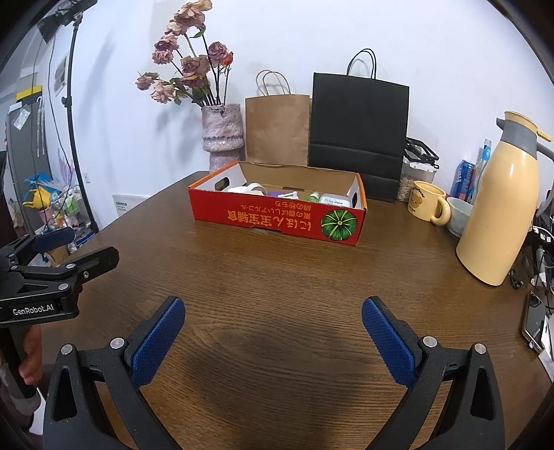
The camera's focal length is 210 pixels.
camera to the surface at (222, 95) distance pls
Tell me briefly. Its depth is about 60.0 cm.
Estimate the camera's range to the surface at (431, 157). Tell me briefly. Roughly 42.6 cm.
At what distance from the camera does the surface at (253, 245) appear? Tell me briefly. About 34.6 cm.
